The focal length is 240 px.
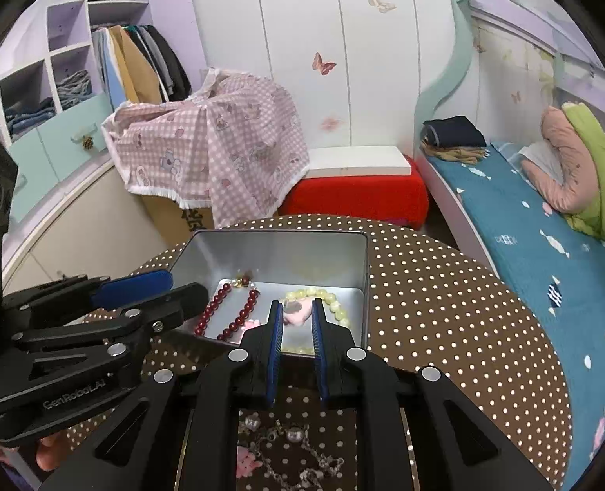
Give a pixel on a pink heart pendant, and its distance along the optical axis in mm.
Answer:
(299, 315), 177 mm

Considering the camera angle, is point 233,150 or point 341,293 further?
point 233,150

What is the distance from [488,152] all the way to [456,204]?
695mm

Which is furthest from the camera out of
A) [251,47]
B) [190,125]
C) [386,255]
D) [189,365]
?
[251,47]

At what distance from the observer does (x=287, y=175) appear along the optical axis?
1076mm

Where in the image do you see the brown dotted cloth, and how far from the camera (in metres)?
(436,304), 0.188 metres

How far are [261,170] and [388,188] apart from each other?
0.62m

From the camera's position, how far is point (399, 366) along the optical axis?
15.5 centimetres

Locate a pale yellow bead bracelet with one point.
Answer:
(330, 300)

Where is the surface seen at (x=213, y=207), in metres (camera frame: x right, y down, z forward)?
(-0.263, -0.113, 0.680)

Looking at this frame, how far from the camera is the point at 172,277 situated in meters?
0.17

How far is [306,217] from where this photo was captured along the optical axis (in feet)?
0.99

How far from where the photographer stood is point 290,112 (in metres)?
1.07

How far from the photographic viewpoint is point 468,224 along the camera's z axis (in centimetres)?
72.3

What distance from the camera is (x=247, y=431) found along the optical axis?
0.429 ft

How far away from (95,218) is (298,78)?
1.17 metres

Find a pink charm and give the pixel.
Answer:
(246, 463)

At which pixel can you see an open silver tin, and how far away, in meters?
(275, 236), 0.185 meters

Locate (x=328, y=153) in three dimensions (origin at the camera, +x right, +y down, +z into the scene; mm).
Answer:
(148, -508, 1266)

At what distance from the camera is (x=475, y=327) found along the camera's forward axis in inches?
6.37

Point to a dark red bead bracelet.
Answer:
(224,304)

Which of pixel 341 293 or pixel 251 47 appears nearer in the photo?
pixel 341 293
